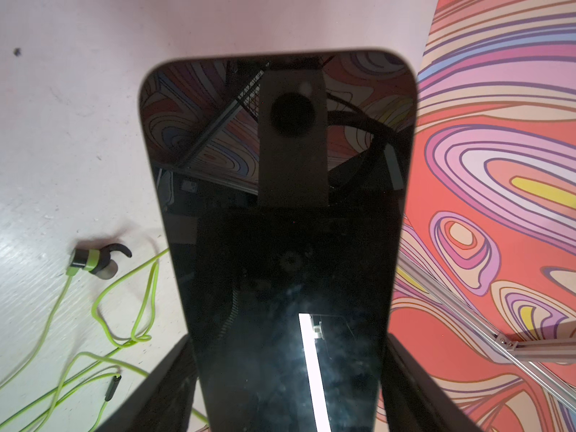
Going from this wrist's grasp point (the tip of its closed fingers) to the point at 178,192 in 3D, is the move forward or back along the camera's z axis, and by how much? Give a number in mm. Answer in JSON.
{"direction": "back", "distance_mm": 21}

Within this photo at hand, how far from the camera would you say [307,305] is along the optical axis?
8.7 centimetres

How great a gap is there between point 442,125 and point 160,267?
460 millimetres

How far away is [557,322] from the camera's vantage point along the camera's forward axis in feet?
1.683

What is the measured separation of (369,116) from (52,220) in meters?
0.161

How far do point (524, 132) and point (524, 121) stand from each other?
0.017m

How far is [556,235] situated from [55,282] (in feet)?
2.057

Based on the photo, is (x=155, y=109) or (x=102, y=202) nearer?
(x=155, y=109)

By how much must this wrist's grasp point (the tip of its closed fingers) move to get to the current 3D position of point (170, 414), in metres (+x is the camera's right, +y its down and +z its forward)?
(-0.037, 0.012, -0.016)

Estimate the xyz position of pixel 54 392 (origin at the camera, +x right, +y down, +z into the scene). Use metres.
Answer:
(-0.191, 0.136, 0.196)

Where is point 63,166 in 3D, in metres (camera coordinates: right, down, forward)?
(-0.110, -0.023, 0.115)

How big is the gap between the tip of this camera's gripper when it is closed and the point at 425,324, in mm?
785

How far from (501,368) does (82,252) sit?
0.925 m

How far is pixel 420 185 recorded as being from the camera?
536 mm

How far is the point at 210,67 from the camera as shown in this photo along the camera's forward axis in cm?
6.4

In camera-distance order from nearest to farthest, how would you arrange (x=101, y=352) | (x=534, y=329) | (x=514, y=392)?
(x=101, y=352) < (x=534, y=329) < (x=514, y=392)

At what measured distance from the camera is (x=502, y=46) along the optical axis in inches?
11.36

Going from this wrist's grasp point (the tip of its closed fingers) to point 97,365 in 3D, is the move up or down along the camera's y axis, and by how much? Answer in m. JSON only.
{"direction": "down", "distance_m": 0.075}

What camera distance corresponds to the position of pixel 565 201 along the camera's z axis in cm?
35.3

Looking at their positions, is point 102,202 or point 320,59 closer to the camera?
point 320,59

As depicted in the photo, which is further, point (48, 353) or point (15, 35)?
point (48, 353)

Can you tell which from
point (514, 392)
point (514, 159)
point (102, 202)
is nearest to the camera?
point (102, 202)

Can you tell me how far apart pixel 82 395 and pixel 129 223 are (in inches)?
7.33

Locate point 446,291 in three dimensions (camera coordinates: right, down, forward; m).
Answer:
(0.475, 0.210, 0.734)

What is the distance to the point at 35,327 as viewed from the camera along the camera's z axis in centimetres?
15.3

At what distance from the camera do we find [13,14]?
0.081m

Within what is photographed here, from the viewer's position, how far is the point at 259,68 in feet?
0.210
